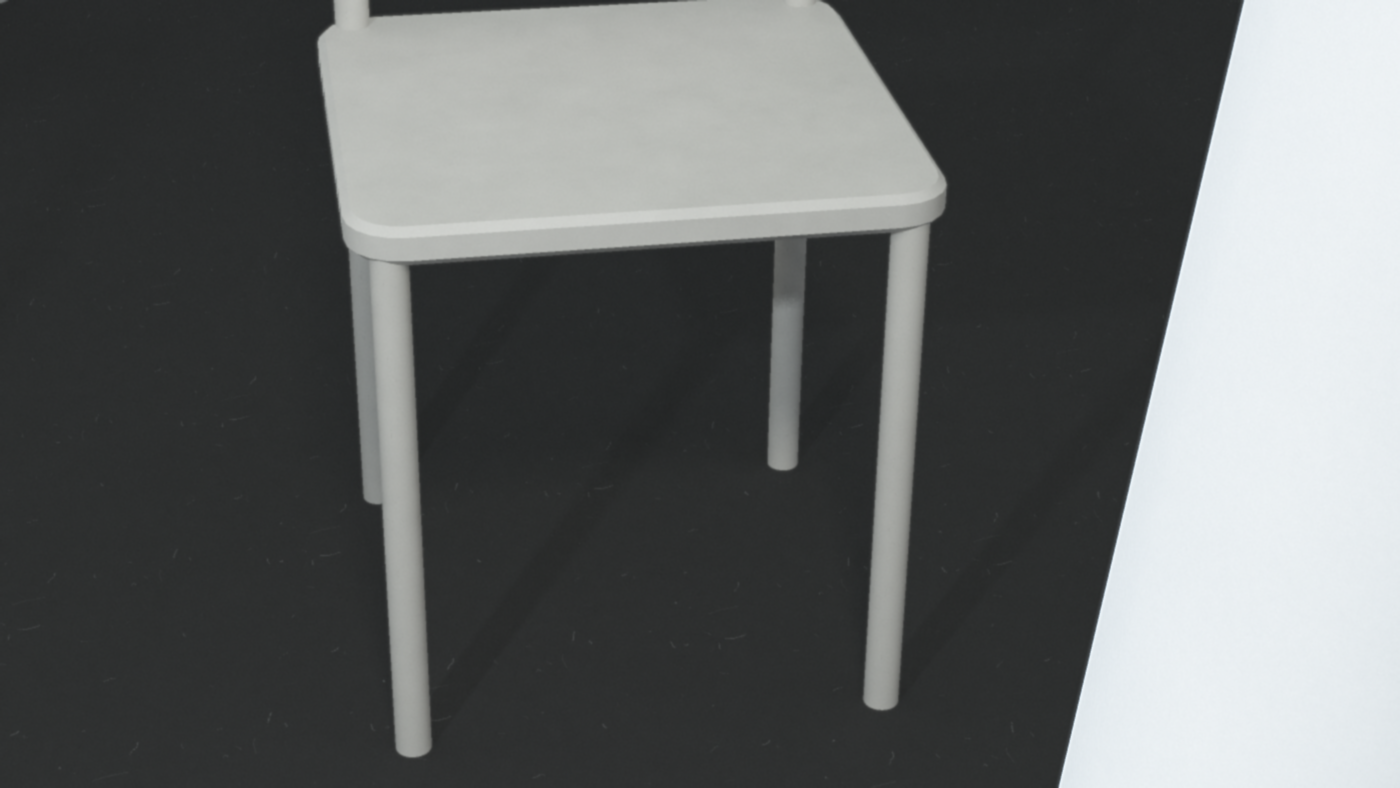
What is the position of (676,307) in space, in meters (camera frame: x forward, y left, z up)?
(2.625, 0.025, 0.091)

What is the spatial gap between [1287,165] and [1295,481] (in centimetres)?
2.8

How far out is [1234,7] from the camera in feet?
11.268

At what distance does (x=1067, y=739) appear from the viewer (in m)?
1.984

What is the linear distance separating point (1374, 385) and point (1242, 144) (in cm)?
2.4

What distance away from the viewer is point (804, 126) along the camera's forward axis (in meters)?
1.890

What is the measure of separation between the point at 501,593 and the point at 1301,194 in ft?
6.452

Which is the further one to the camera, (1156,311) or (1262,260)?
(1156,311)

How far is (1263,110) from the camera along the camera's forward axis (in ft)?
0.689

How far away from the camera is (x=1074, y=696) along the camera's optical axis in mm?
2034

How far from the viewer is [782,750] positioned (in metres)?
1.965

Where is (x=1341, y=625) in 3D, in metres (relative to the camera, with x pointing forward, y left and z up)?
(0.218, -0.056, -0.020)

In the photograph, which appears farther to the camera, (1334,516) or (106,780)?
(106,780)

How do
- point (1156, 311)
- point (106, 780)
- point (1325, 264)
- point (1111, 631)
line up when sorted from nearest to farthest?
point (1325, 264), point (1111, 631), point (106, 780), point (1156, 311)

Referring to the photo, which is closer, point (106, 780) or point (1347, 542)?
point (1347, 542)

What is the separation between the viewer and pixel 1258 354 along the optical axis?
0.216 metres

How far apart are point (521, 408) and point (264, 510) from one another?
29.4 centimetres

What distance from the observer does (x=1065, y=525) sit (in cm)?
226.2

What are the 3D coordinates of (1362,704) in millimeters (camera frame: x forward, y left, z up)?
(220, -59, -27)

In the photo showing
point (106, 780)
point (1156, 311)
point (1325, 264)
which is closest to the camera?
point (1325, 264)

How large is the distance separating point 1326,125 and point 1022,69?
3.069 metres

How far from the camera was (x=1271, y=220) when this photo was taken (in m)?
0.211

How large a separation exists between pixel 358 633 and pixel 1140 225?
1.139 metres
